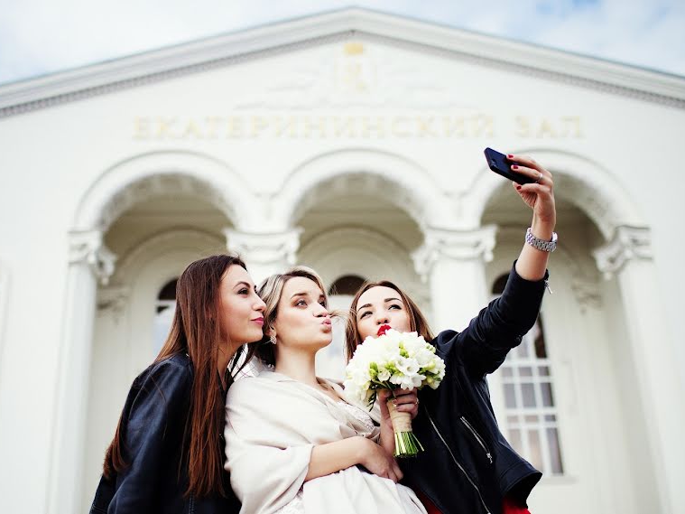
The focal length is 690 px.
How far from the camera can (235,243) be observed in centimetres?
981

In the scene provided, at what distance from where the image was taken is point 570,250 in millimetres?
12949

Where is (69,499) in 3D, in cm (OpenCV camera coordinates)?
(-343, 305, 866)

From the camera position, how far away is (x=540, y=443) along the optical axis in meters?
11.7

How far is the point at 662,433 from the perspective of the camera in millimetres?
9340

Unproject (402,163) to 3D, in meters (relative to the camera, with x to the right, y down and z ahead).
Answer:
(0.91, -1.44, 10.60)

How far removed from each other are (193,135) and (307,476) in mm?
8350

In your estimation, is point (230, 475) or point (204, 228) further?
point (204, 228)

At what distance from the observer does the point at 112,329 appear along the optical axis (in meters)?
12.1

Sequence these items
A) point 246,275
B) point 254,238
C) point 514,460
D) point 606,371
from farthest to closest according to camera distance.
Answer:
point 606,371 → point 254,238 → point 246,275 → point 514,460

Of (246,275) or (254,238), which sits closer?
(246,275)

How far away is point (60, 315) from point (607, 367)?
29.3 ft

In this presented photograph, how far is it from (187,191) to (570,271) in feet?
23.2

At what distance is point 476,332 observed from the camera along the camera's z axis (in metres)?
3.17

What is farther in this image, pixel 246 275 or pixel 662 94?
pixel 662 94

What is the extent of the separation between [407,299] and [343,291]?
29.9 ft

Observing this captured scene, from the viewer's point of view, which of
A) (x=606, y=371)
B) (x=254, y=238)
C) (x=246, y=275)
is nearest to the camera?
(x=246, y=275)

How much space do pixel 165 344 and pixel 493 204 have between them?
8800 mm

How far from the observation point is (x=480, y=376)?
10.7 feet

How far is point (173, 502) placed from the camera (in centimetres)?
299

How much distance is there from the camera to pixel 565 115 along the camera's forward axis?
36.4 feet

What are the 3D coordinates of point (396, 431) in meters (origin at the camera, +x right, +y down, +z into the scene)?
(0.23, 0.75, 2.98)

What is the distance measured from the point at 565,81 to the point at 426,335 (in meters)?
8.97
